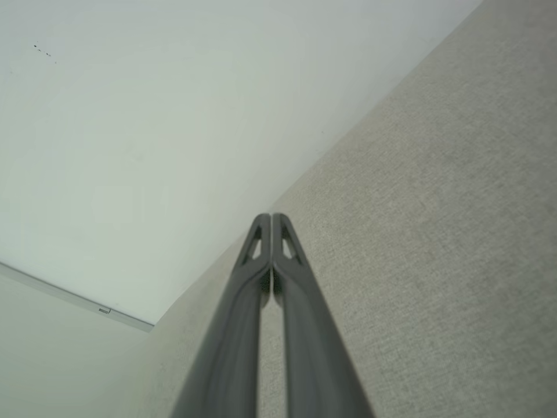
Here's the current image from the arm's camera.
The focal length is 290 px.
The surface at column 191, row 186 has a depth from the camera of 68 centimetres.
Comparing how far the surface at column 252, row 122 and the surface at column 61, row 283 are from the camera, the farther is the surface at column 61, row 283.
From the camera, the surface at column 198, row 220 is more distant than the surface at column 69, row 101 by 19 centimetres.
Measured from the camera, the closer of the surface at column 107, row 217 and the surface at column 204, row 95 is the surface at column 204, row 95.
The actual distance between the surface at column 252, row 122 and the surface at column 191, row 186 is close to 22 centimetres.
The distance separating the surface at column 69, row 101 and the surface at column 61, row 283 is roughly 63 centimetres.
